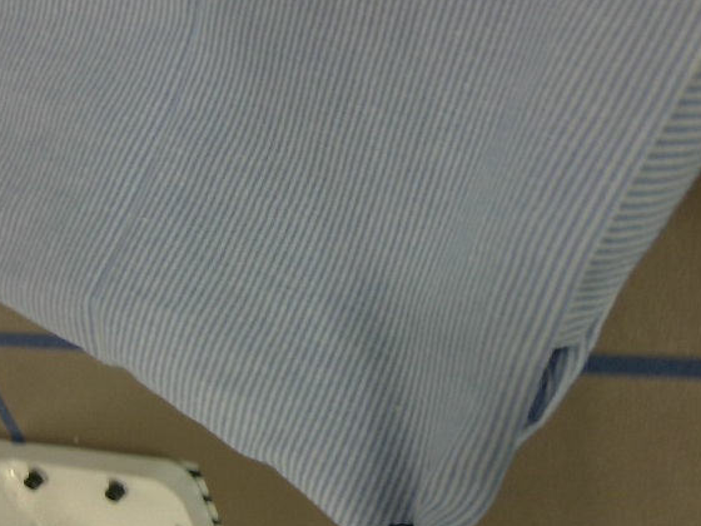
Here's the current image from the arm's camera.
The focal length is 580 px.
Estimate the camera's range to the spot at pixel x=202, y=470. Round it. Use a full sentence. The spot at pixel x=202, y=470 is at a depth of 35 cm.
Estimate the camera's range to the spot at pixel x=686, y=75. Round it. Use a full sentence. The spot at pixel x=686, y=75 is at a depth of 15 cm.
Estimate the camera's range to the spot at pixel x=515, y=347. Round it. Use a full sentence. The spot at pixel x=515, y=347 is at a depth of 15 cm.
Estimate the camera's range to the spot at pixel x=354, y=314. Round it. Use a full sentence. The spot at pixel x=354, y=314 is at a depth of 17 cm.
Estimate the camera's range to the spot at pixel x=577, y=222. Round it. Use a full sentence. The spot at pixel x=577, y=222 is at a depth of 15 cm.
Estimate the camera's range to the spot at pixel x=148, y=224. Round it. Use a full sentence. The spot at pixel x=148, y=224 is at a depth of 18 cm.
